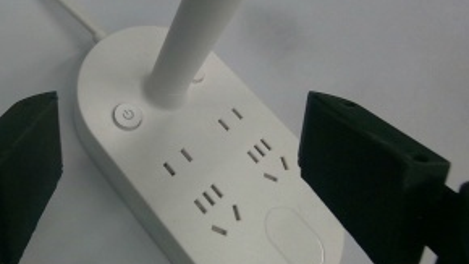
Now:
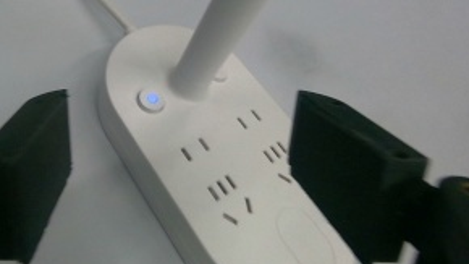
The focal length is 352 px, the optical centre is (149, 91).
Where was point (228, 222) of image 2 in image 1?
[217, 234]
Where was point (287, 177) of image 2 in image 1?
[273, 176]
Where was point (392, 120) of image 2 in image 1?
[374, 88]
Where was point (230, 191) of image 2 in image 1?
[217, 201]
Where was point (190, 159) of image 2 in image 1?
[173, 174]
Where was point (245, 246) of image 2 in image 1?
[235, 256]
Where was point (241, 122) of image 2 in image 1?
[223, 124]
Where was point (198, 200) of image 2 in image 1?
[185, 216]
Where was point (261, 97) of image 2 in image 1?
[240, 93]
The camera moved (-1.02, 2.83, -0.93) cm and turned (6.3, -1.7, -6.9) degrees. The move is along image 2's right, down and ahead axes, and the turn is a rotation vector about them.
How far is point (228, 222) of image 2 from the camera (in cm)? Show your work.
Same point in image 1: (217, 234)
Lens distortion: small
With the camera's turn undone = (217, 234) rotated by (-6.3, 1.7, 6.9) degrees = (211, 291)
Parallax in y = 291 - 222 = 69 px
Pixels from centre = 291 - 91 = 200 px
Depth = (focal length × move down - pixels from centre × move ahead) / parallax = (352 × 2.83 - 200 × (-0.93)) / 69 = (996.16 - (-186)) / 69 = 1182.16 / 69 = 17.1 cm
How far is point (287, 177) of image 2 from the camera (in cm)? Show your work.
Same point in image 1: (273, 176)
Lens distortion: small
With the camera's turn undone = (273, 176) rotated by (-6.3, 1.7, 6.9) degrees = (276, 235)
Parallax in y = 235 - 177 = 58 px
Pixels from centre = 235 - 91 = 144 px
Depth = (focal length × move down - pixels from centre × move ahead) / parallax = (352 × 2.83 - 144 × (-0.93)) / 58 = (996.16 - (-133.92)) / 58 = 1130.08 / 58 = 19.5 cm
